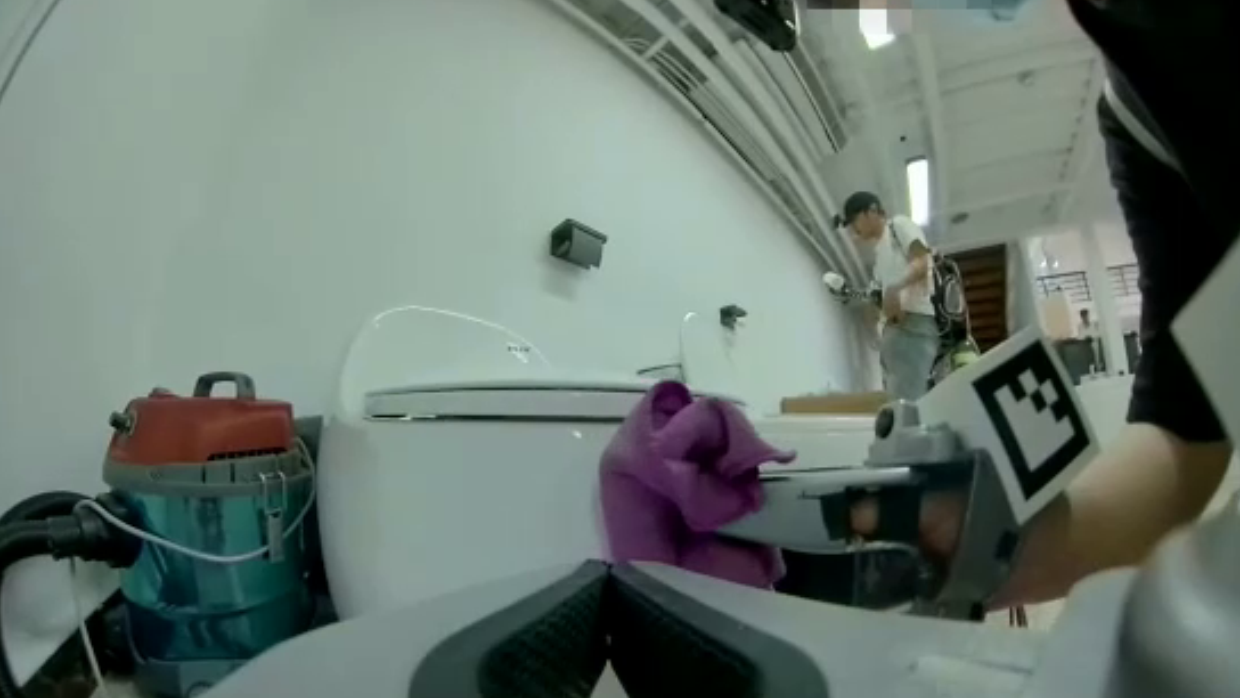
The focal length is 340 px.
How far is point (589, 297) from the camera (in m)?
1.236
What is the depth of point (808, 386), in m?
2.984
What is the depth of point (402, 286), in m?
0.801
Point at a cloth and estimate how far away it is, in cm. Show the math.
Position in the image: (682, 464)
Edges: (603, 463), (762, 493)
Apparent size = √((762 − 603)² + (493 − 463)²) = 162 px
Physical size ≈ 7.8 cm
Depth = focal length × physical size ÷ apparent size = 340 × 7.8 ÷ 162 = 16.4 cm
